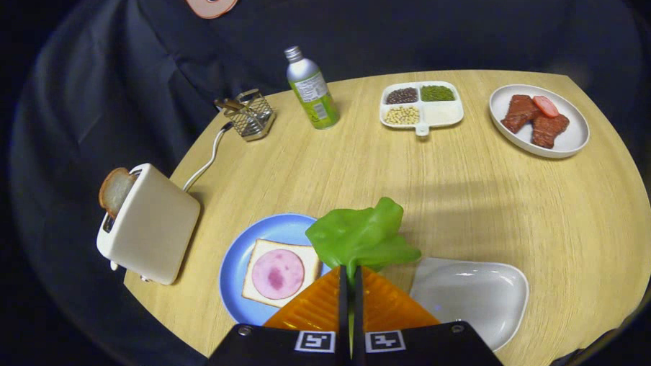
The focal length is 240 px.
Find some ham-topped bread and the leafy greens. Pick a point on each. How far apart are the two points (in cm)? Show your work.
Ham-topped bread: pixel (278, 273), depth ≈ 26.0 cm
Leafy greens: pixel (362, 236), depth ≈ 15.5 cm
Gap in the image plane ≈ 13.7 cm
Depth gap = 26.0 - 15.5 = 10.5 cm
Straight-line distance = sqrt(gap in the image plane^2 + depth gap^2) = sqrt(13.7^2 + 10.5^2) = 17.3 cm
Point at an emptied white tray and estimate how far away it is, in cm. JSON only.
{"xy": [482, 297], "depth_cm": 18.9}
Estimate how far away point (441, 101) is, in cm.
40.8
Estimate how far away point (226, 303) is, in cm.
23.9
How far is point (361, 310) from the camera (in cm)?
9.1
